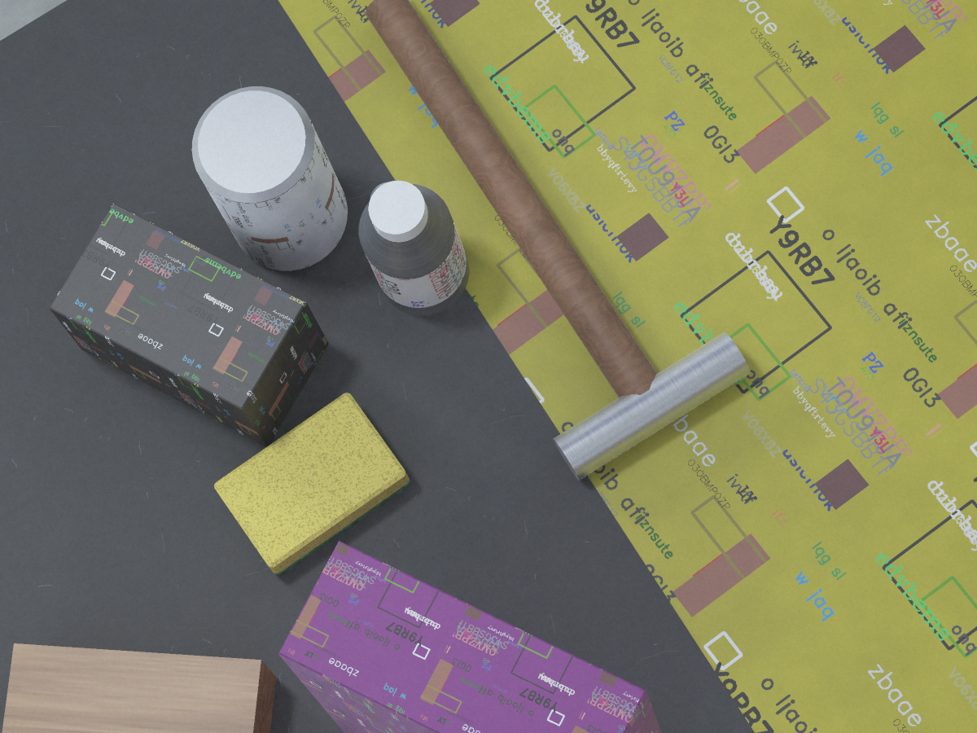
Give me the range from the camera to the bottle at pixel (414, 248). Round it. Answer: 1.8 m.
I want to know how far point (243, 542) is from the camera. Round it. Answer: 1.8 m.
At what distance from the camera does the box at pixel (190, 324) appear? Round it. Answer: 1.8 m.
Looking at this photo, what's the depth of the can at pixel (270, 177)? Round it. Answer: 1.8 m.
